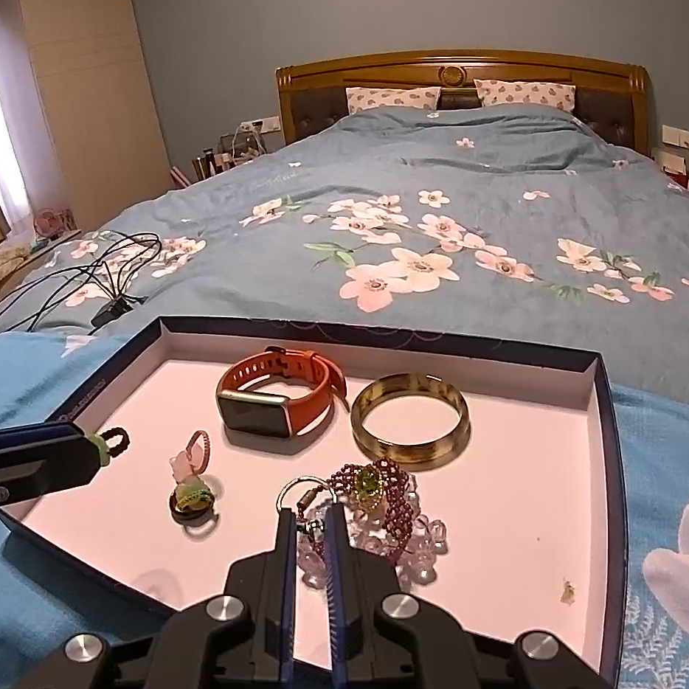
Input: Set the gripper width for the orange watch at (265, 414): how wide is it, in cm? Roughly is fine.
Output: 7 centimetres
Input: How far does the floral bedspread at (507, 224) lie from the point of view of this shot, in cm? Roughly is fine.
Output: 70 centimetres
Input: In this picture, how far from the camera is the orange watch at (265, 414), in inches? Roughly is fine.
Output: 9 inches
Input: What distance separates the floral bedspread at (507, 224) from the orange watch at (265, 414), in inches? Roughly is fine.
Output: 27 inches
